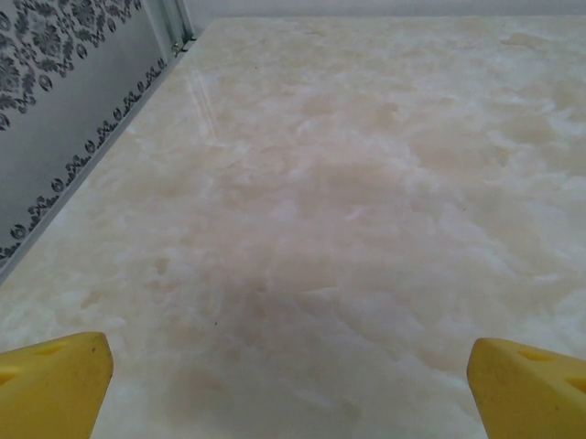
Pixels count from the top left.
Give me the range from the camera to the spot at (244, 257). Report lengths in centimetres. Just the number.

23.9

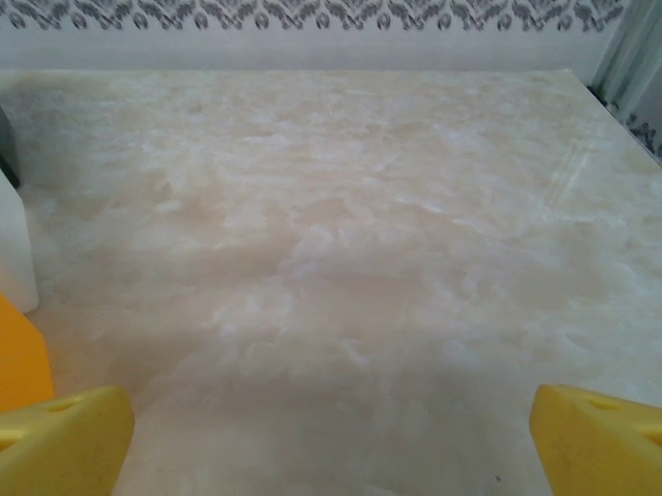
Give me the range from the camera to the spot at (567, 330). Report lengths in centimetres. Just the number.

20.7

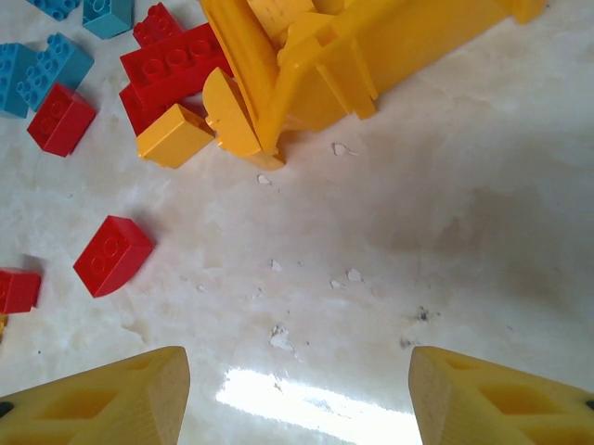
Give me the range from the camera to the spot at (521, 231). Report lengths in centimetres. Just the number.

17.2

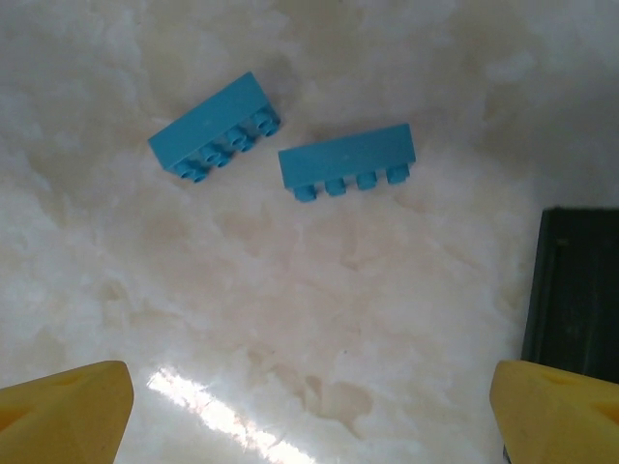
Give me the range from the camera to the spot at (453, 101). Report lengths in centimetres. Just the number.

20.5

